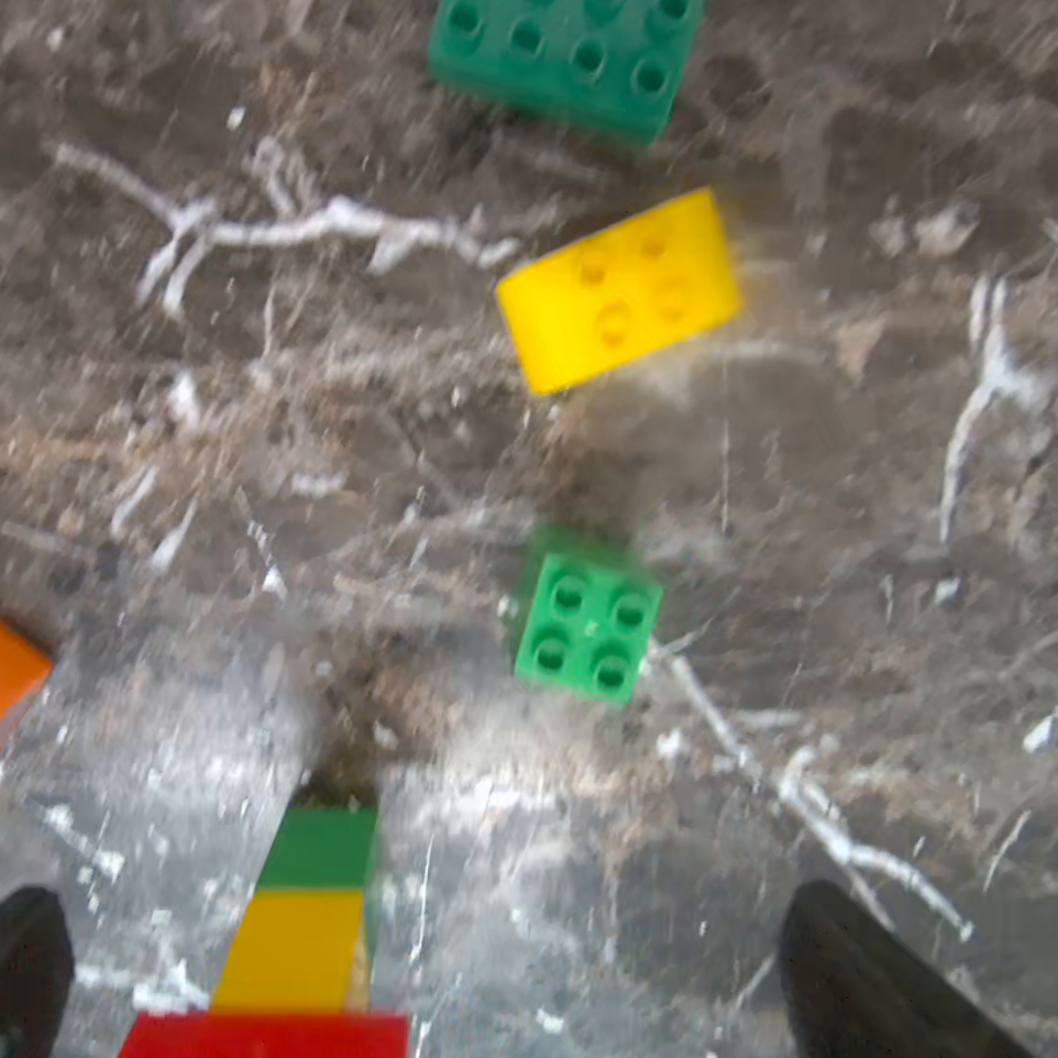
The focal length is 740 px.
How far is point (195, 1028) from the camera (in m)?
0.17
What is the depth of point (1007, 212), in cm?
20.5
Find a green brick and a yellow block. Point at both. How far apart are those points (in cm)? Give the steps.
Green brick: at (563, 24), depth ≈ 18.4 cm
Yellow block: at (629, 290), depth ≈ 19.5 cm
Difference in the image plane ≈ 6.2 cm
Depth difference = 19.5 - 18.4 = 1.1 cm
Distance = √(difference in the image plane² + depth difference²) = √(6.2² + 1.1²) = 6.3 cm
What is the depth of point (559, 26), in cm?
18.4
